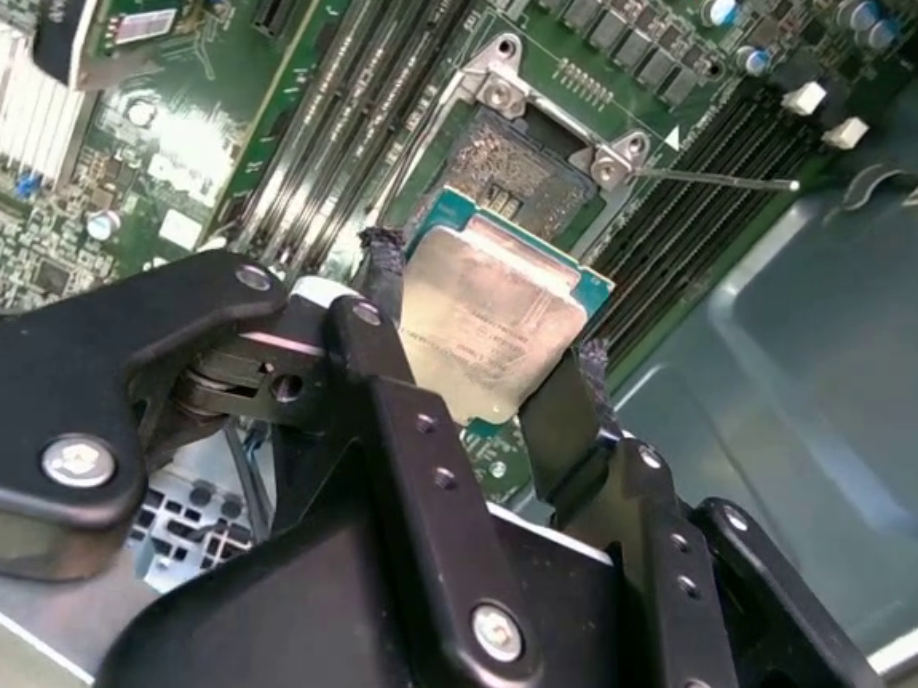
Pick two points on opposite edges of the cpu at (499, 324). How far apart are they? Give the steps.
Real span ≈ 4.4 cm
Edges: (405, 256), (555, 365)
Apparent span = √((555 − 405)² + (365 − 256)²) = 185 px
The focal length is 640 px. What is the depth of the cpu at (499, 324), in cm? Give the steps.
Distance from the camera = focal length × real span / apparent span = 640 × 4.4 / 185 = 15.2 cm
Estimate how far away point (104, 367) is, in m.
0.072
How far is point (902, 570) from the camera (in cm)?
14.2
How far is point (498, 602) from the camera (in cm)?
6.5
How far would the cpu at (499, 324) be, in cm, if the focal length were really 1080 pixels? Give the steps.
Distance from the camera = focal length × real span / apparent span = 1080 × 4.4 / 185 = 25.7 cm
